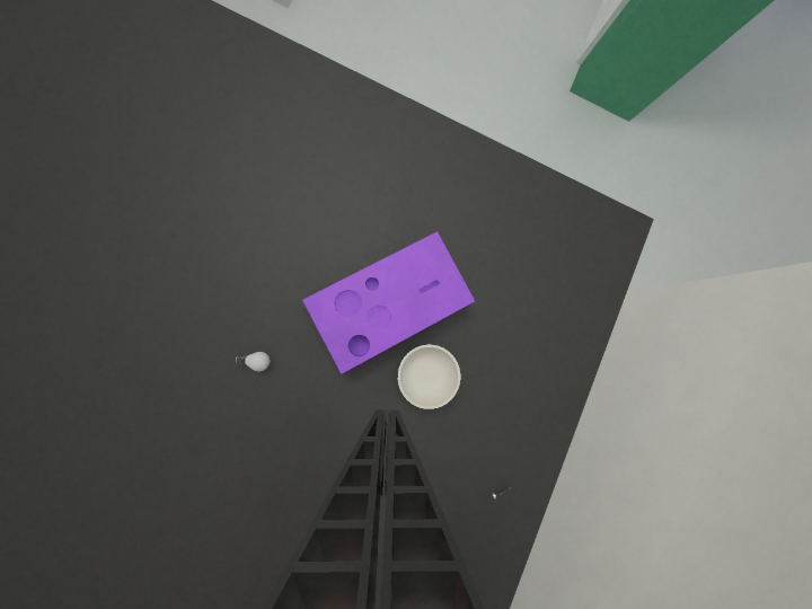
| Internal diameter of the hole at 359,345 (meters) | 0.03 |
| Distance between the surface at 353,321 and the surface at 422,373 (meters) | 0.12 |
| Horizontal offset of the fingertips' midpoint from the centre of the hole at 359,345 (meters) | 0.03 |
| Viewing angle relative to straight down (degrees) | 7 |
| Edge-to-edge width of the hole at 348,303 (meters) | 0.03 |
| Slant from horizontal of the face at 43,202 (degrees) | 0 |
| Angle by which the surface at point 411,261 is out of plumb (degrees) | 90 |
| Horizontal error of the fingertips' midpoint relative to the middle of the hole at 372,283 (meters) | 0.10 |
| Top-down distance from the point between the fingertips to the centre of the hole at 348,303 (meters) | 0.08 |
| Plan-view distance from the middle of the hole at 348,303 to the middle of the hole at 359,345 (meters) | 0.05 |
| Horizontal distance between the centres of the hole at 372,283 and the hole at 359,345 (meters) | 0.08 |
